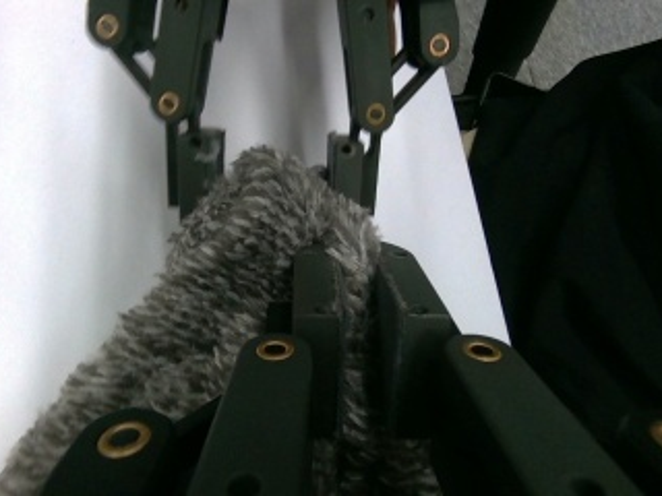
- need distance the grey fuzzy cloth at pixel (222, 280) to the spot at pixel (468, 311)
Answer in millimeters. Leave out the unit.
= 124
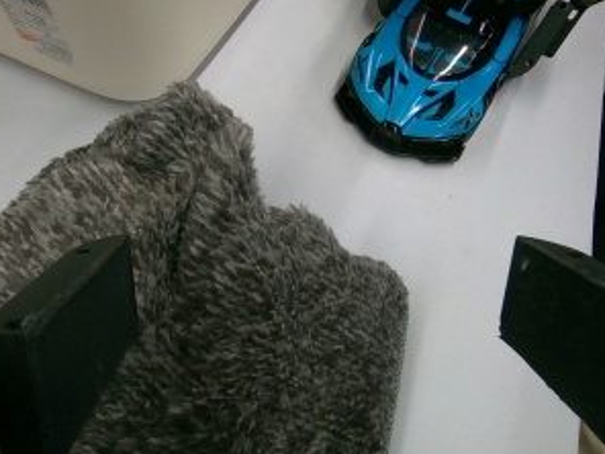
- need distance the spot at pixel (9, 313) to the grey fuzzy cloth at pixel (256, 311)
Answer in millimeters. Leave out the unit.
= 57
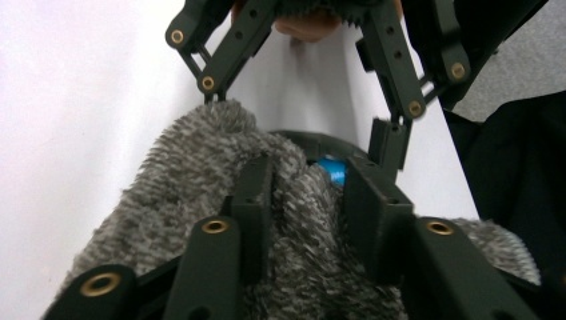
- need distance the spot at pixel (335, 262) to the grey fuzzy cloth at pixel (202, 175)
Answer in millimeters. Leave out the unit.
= 52
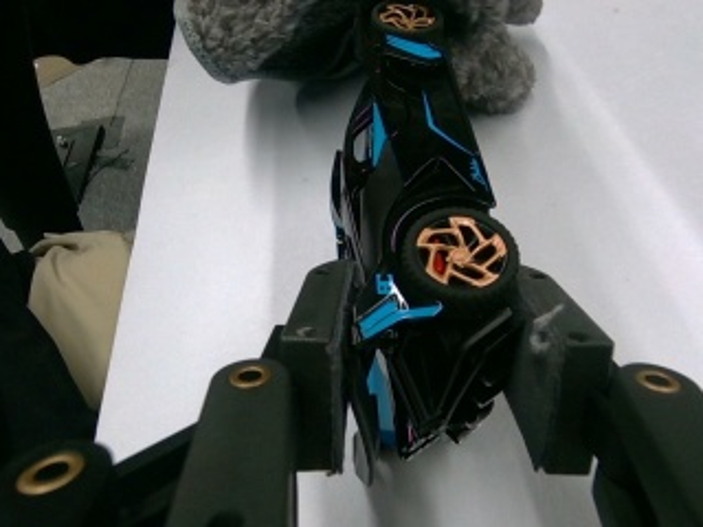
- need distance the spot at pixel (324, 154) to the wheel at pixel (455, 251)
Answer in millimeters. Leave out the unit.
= 139
